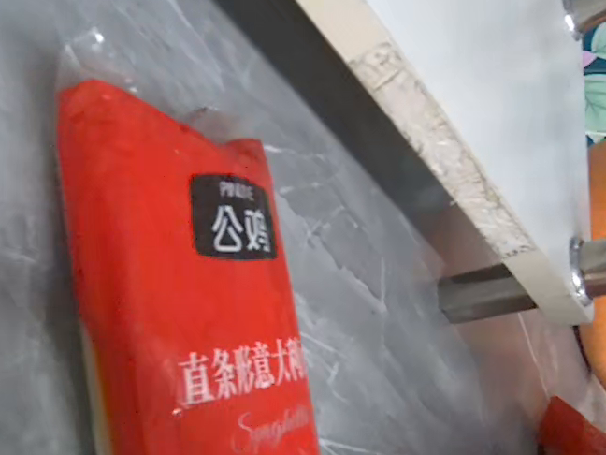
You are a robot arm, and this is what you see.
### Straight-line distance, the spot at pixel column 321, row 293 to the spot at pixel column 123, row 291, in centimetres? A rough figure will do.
12

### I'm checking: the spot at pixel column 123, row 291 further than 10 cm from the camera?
Yes

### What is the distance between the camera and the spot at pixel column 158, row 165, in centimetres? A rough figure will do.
16

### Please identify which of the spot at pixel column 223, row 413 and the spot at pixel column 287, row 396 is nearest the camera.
spot at pixel column 223, row 413

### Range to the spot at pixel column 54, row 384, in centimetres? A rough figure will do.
15

